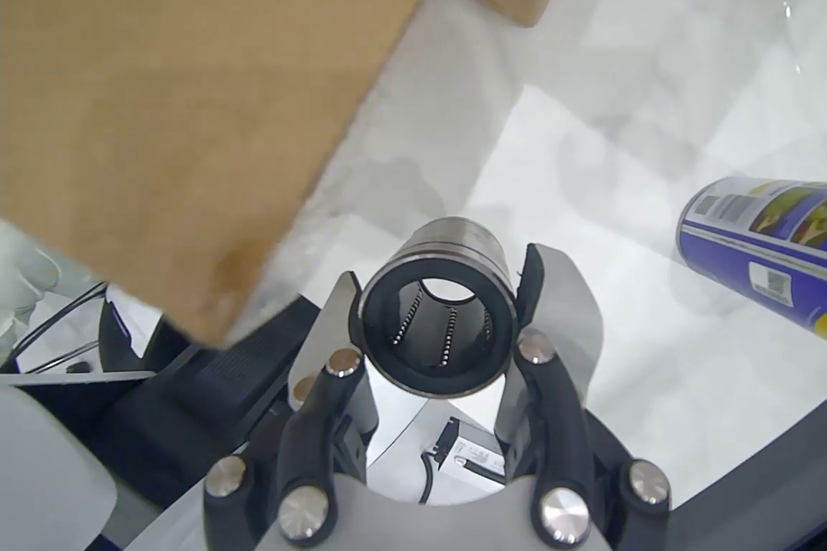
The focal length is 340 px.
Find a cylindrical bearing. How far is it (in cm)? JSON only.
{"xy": [461, 346], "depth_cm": 11.8}
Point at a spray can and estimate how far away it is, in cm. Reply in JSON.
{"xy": [790, 267], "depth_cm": 13.1}
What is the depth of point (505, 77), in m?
0.207
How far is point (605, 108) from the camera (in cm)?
20.5
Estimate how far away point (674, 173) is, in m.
0.210
